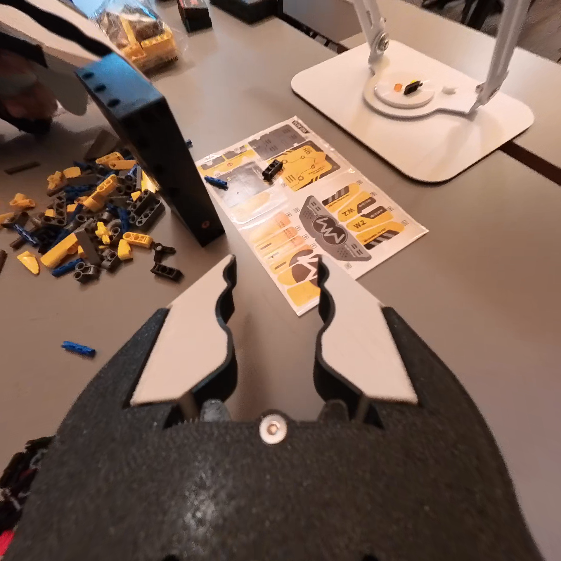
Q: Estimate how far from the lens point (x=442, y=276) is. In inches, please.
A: roughly 6.9 inches
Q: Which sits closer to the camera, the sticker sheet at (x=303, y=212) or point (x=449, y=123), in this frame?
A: the sticker sheet at (x=303, y=212)
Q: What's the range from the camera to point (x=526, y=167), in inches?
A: roughly 8.5 inches
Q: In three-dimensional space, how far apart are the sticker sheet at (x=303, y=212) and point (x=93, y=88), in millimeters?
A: roughly 149 millimeters
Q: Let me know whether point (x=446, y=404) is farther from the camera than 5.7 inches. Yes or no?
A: no
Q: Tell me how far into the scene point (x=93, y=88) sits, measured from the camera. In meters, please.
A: roughly 0.113 meters
